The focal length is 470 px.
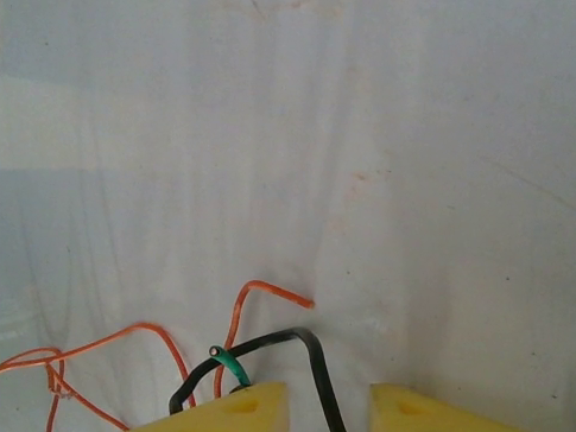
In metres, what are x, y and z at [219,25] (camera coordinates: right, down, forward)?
(-0.018, -0.049, 0.125)

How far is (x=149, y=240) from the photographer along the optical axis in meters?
0.154

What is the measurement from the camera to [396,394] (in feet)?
0.267

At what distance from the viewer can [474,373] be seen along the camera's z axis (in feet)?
0.281

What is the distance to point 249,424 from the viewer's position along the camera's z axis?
0.072 meters

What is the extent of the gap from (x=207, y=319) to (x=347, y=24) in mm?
88

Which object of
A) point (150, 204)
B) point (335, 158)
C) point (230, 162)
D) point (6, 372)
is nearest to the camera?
point (335, 158)

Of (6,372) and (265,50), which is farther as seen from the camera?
(6,372)

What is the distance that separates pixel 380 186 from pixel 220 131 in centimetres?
5.1

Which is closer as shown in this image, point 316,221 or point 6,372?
point 316,221

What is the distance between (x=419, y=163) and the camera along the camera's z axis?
0.090 m

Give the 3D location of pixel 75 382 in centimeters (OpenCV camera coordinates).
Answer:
(-8.9, 7.0, 19.9)

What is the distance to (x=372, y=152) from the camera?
0.319 ft

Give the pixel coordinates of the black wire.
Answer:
(324,393)

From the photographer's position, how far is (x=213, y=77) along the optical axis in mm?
128

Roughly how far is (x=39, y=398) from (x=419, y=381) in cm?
20.3

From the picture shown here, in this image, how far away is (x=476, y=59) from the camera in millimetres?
82
